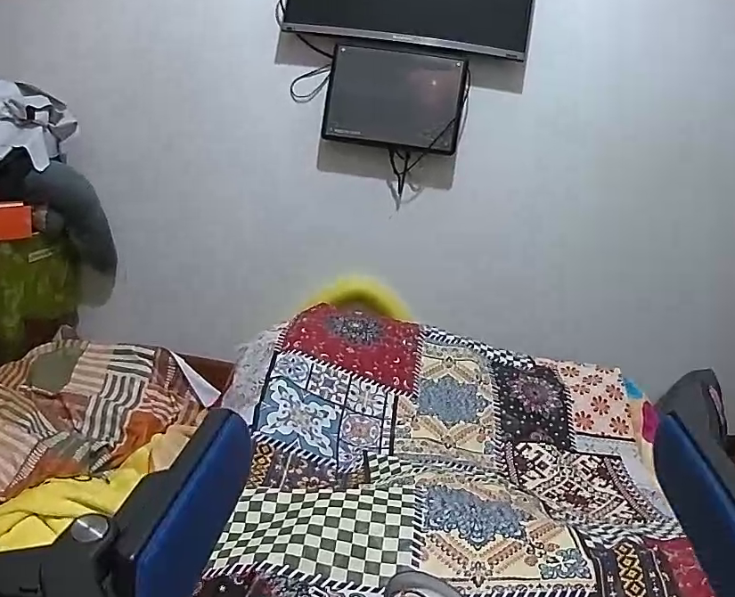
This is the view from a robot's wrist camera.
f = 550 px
What's the 3D distance the point at column 250, row 51 to the point at column 267, row 594 in feet?
Answer:
5.1ft
Give me the range from the camera to the point at column 34, row 179. Give it in feet.
Answer:
4.6ft
Estimate depth: the point at column 250, row 51. Give it in feet.
Answer:
5.1ft
Estimate how far from the lens the point at column 267, row 594 is. Give it in feet.
Answer:
1.4ft
distance from camera to the point at column 311, row 417 in feet?
Answer:
2.7ft
